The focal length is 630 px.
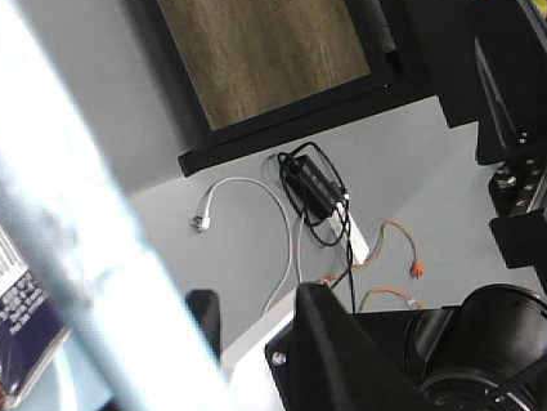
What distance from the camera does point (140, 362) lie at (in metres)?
0.062

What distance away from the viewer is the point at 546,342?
358mm

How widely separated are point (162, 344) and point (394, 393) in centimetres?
3.1

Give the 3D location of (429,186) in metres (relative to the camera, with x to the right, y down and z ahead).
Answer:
(0.538, -0.068, 2.216)

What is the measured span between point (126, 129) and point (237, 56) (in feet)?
0.868

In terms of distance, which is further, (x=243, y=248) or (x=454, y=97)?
(x=243, y=248)

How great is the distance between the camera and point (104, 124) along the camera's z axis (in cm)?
121.1

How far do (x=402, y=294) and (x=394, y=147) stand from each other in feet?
1.570

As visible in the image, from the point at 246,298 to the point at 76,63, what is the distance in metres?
0.618

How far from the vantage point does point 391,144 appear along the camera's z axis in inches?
81.84

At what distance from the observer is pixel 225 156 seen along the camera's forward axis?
4.241ft

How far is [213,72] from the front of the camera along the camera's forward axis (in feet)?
4.175

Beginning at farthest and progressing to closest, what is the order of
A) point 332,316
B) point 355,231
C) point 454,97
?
point 355,231 → point 454,97 → point 332,316

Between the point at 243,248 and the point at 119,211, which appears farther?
the point at 243,248

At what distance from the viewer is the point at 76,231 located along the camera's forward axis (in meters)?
0.058

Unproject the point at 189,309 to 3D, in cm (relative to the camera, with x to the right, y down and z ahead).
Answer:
(-1.3, 1.7, 10.2)

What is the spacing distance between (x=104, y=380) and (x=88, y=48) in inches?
49.16

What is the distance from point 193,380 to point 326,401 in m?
0.022

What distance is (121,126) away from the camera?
1.241m

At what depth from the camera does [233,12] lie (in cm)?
118.9

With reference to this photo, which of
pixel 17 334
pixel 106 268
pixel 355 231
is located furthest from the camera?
pixel 355 231

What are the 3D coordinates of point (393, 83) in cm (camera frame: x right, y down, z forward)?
(19.9, -20.4, 105.3)

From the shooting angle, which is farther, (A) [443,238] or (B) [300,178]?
(A) [443,238]
